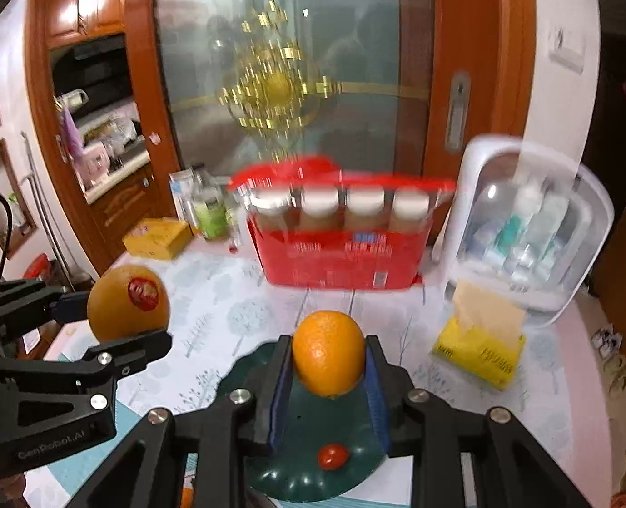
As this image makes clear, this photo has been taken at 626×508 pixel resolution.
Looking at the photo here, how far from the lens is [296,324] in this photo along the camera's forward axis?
0.45 m

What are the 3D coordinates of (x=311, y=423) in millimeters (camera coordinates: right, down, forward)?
(-4, 221, 313)

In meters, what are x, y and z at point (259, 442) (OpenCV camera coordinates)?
(-0.015, 0.049, 0.059)

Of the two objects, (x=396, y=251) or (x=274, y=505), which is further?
(x=396, y=251)

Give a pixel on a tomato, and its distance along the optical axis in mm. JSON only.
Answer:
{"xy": [332, 455], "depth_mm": 259}

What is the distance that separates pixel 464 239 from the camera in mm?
361

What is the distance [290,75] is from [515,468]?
60.0 centimetres

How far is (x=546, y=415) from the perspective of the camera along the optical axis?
0.843 feet

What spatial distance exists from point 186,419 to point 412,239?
388mm

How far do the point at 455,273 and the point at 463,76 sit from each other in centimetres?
35.2

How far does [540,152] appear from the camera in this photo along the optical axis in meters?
0.27

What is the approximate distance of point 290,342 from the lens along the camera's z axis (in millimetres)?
111

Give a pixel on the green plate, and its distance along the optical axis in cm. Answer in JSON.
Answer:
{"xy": [308, 480], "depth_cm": 25.2}

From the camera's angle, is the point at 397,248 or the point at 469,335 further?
the point at 397,248

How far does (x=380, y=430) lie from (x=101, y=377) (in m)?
0.11

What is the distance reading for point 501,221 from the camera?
0.41 m

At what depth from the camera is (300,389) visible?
0.35 metres

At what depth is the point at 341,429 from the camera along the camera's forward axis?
0.30 meters

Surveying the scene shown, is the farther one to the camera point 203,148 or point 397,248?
point 203,148
